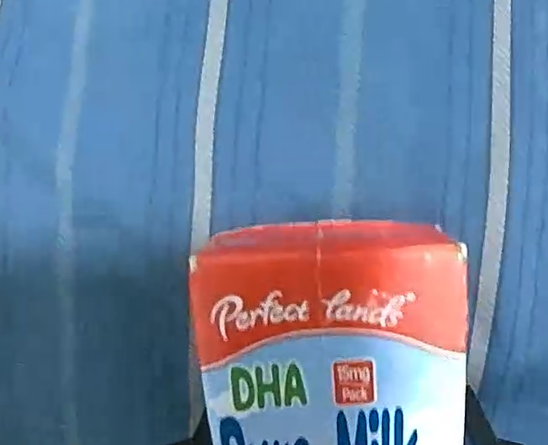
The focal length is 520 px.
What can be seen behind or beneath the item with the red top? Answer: Blue striped fabric is behind or beneath the red-topped item.
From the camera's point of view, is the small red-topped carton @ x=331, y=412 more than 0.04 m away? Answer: yes
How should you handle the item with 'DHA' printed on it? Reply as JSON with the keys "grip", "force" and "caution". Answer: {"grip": "hold it by two opposite sides", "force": "gentle but firm", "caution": "avoid squeezing hard, as it could crush or leak"}
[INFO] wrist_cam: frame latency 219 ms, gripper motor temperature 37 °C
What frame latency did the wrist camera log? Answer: The wrist camera logged a frame latency of 219 ms.
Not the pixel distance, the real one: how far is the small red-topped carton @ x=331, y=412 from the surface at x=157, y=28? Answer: The distance separating the small red-topped carton @ x=331, y=412 and the surface at x=157, y=28 is roughly 0.094 m.
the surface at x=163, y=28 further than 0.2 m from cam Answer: no
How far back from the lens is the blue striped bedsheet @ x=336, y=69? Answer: From the lens, the blue striped bedsheet @ x=336, y=69 is about 0.112 m away.
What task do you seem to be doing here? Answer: You seem to be grasping or holding a milk carton with the gripper.
